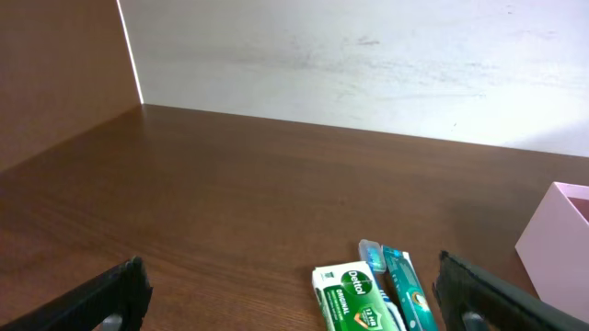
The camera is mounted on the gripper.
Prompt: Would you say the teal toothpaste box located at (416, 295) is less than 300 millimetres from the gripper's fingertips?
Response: yes

